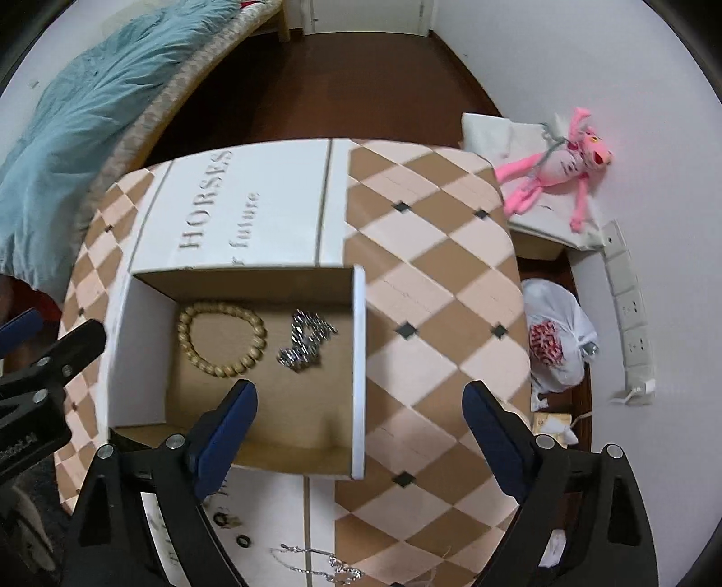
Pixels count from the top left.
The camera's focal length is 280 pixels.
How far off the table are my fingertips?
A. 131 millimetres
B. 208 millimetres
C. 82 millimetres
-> C.
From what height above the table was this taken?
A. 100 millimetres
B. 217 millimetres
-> B.
